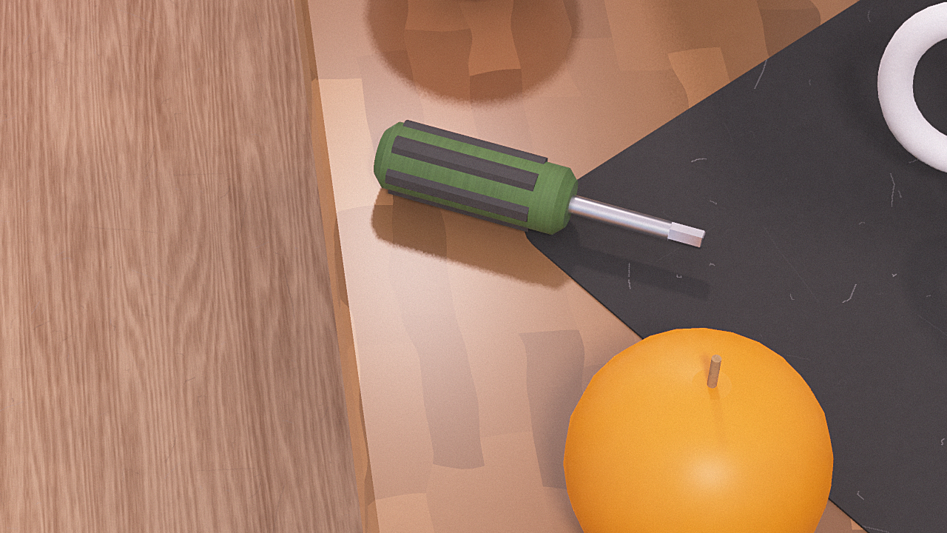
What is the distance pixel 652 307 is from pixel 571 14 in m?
0.12

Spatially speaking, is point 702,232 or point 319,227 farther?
point 319,227

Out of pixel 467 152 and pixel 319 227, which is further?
pixel 319 227

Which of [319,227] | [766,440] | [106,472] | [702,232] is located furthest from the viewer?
[319,227]

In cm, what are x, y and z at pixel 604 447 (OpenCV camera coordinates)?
(3.3, 4.5, 64.9)

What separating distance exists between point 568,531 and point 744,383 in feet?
0.24

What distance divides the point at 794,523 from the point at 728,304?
0.11 meters

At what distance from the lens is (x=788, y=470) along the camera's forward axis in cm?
64.4

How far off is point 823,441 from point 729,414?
0.099 feet

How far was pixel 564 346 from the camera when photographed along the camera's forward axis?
73.6cm

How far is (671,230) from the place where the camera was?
74.8cm

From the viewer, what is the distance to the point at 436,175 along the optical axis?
0.75 meters

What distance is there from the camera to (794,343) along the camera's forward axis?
0.74 metres

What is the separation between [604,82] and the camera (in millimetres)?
807

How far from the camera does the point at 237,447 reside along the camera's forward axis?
1524mm

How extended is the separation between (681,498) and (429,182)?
6.10 inches

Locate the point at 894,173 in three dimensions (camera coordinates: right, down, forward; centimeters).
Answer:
(12.7, -2.8, 78.5)

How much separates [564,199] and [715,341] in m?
0.10

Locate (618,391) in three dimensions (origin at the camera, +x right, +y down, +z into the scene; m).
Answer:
(0.036, 0.031, 0.653)

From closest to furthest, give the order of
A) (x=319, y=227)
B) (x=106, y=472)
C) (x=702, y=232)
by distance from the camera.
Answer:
(x=702, y=232) < (x=106, y=472) < (x=319, y=227)

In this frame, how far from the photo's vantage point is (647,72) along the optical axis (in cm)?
81.1

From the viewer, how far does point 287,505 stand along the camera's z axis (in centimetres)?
149.8
